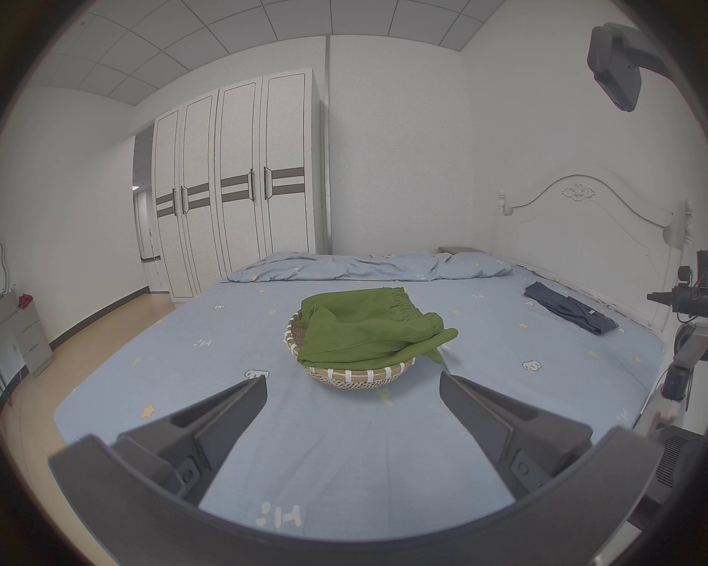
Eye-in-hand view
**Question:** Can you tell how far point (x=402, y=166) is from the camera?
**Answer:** 166.8 centimeters or so.

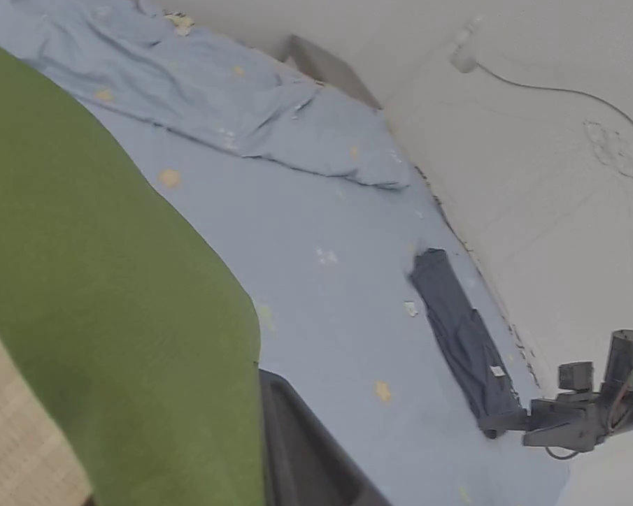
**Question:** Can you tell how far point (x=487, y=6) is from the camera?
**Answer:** 121.4 centimeters or so.

